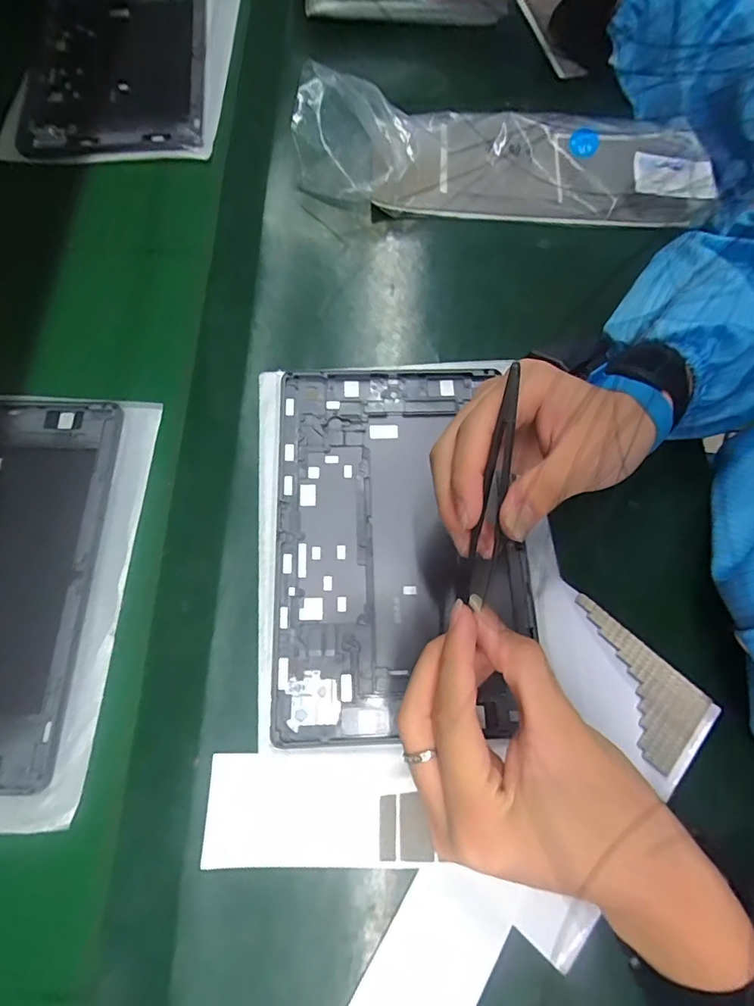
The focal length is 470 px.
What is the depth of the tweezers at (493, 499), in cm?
23.2
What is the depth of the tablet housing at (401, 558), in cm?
32.2
